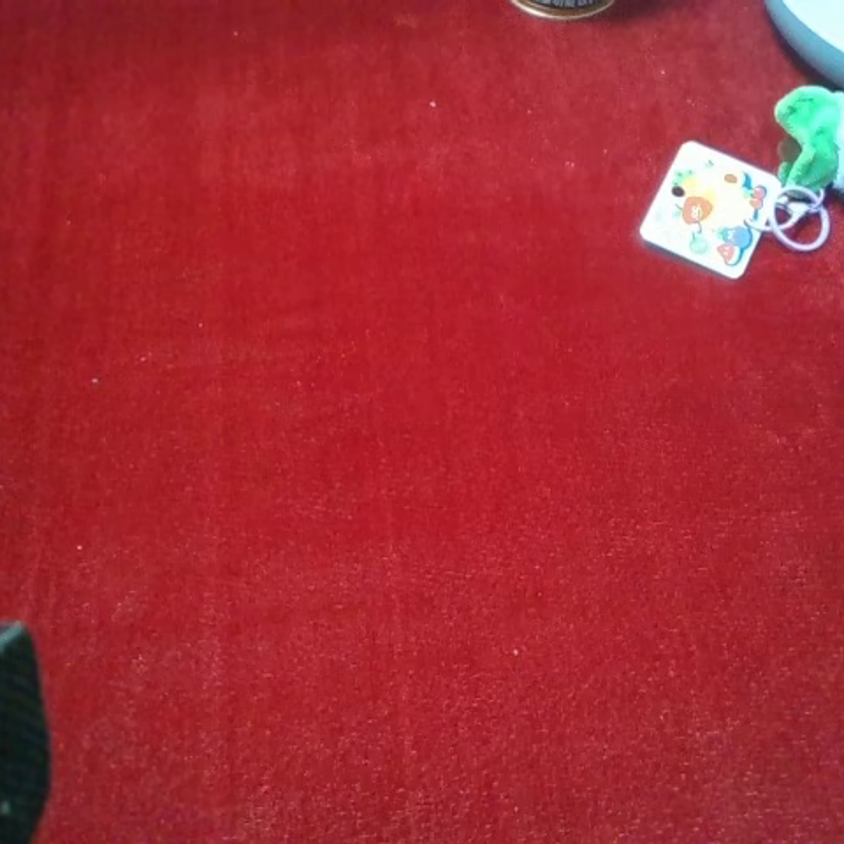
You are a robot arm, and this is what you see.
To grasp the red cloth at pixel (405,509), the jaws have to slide left.
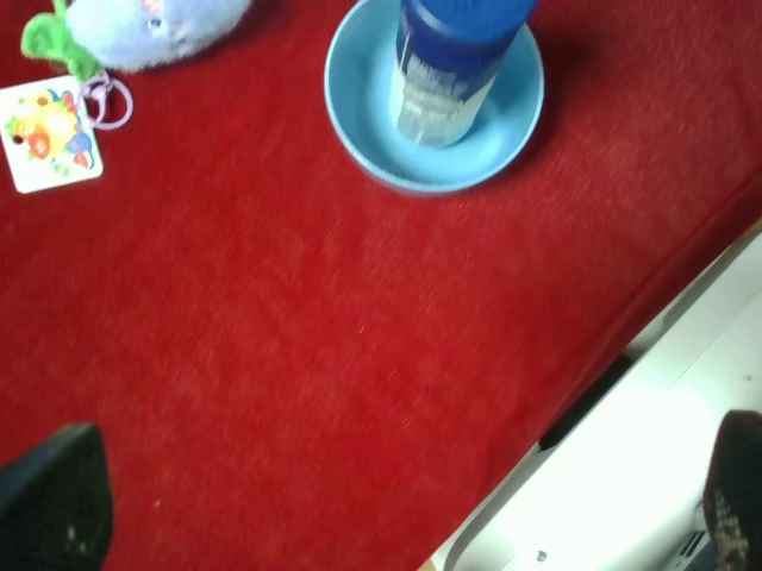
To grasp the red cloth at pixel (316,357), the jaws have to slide left.
